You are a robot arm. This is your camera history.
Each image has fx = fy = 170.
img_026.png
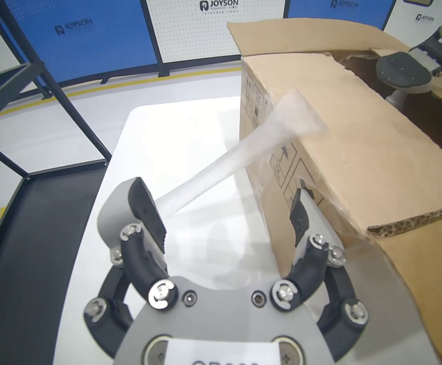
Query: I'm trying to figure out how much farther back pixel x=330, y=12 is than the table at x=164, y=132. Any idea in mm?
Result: Pixel x=330, y=12 is farther by 1347 mm.
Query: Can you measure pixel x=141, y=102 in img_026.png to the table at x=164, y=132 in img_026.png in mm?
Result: approx 1646 mm
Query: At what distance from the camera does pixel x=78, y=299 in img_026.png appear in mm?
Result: Looks like 193 mm.
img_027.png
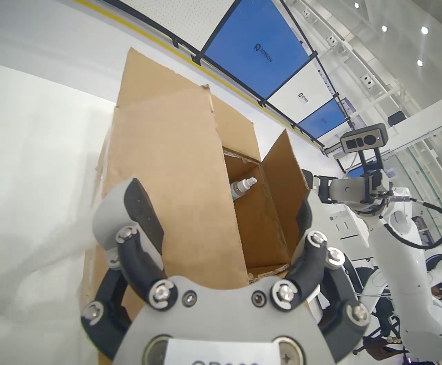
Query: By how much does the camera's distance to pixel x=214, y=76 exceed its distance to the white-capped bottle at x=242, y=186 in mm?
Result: It's 1905 mm farther away.
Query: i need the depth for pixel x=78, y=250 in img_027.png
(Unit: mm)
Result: Approximately 237 mm.
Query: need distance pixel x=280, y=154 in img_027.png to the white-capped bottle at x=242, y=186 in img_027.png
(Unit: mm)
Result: approx 109 mm
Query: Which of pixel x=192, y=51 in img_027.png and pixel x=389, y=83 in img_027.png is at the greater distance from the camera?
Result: pixel x=389, y=83 in img_027.png
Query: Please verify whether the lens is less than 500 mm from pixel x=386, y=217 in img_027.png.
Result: yes
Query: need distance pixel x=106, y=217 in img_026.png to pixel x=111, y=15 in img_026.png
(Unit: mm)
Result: Around 2464 mm.
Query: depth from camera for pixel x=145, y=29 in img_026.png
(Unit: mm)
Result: That's 1651 mm.
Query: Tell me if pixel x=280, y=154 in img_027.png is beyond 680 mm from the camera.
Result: no
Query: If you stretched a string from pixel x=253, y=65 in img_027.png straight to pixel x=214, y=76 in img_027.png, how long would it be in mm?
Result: Best guess: 614 mm.
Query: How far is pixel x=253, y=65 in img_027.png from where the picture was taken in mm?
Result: Estimated at 2368 mm.
